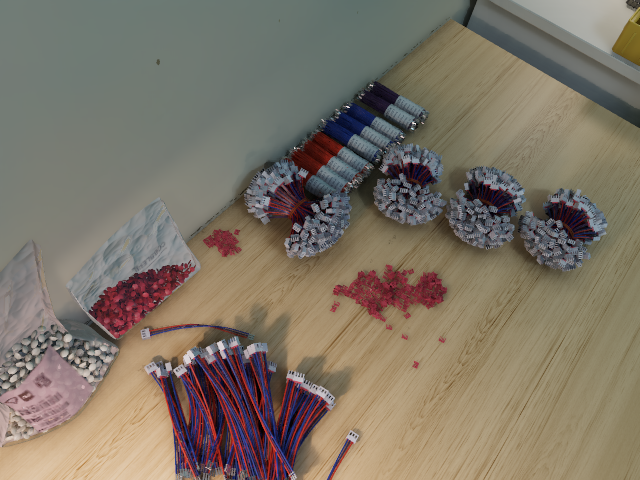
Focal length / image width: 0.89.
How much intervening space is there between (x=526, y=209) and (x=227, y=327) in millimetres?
450

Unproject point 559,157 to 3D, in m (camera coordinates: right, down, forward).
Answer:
(0.366, -0.126, 0.870)

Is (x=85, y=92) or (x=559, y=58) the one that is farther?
(x=559, y=58)

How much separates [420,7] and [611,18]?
37.3 cm

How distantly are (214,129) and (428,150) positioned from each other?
0.32m

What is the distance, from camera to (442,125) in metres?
0.88

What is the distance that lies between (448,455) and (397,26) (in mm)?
599

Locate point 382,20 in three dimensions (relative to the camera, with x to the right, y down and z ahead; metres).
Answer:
(0.087, -0.305, 0.792)

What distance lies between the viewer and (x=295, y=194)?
2.333 feet

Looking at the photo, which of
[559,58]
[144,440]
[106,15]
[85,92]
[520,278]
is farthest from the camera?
[559,58]

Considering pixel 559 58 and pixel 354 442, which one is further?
pixel 559 58

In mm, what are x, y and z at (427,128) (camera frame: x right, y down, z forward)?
(164, -170, 869)

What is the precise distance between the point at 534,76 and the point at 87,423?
849 mm

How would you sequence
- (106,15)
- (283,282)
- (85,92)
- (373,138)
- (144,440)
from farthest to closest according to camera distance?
(373,138) > (283,282) > (144,440) > (85,92) > (106,15)

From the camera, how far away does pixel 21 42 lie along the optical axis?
36.1cm

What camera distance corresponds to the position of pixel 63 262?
1.762ft

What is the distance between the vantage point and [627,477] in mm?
624

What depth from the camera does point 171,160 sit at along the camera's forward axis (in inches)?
22.82

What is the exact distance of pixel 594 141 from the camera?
898 mm

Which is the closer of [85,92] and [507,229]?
[85,92]

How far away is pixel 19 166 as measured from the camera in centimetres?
42.2

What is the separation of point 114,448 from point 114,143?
12.12 inches

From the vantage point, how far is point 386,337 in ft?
2.22
